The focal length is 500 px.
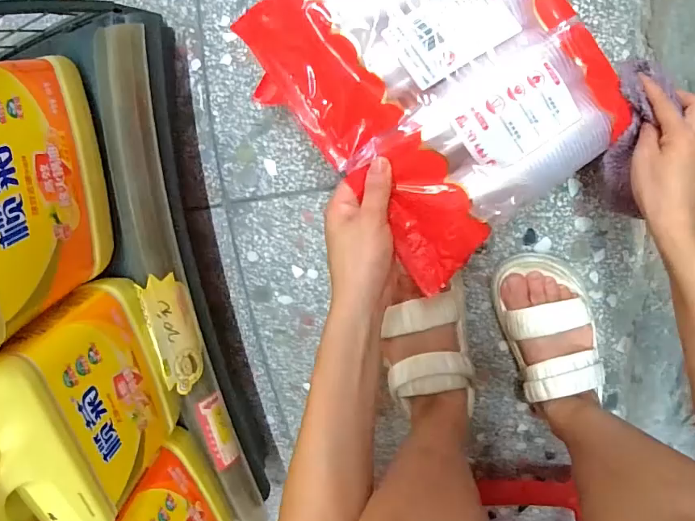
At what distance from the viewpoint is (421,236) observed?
16.13 inches

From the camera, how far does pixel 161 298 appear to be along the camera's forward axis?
462 mm

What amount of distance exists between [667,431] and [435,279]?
526 millimetres

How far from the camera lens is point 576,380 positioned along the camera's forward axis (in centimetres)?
48.9

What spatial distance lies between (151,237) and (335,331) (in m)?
0.21

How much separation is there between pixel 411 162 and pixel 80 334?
1.016 feet

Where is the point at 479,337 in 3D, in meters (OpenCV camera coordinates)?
(0.161, 0.095, 0.587)

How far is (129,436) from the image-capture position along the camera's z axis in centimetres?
40.3

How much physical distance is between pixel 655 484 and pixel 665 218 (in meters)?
0.20

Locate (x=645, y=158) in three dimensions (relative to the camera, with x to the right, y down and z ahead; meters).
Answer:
(0.232, -0.086, 0.336)

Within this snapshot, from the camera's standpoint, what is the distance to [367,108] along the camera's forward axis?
1.230 ft

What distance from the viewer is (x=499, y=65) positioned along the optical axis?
35.4cm

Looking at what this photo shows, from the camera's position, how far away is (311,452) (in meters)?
0.36

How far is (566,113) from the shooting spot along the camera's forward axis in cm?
36.1

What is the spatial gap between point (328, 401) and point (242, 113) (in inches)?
13.68

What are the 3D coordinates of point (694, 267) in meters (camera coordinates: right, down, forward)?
(0.262, 0.002, 0.312)

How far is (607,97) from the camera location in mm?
363
